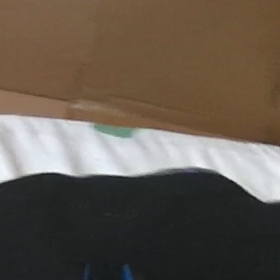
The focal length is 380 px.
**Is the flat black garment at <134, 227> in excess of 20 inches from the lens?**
no

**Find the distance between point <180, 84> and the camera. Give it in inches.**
about 15.5 inches

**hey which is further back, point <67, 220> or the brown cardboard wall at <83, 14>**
the brown cardboard wall at <83, 14>

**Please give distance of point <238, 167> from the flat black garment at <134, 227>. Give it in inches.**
about 6.8 inches

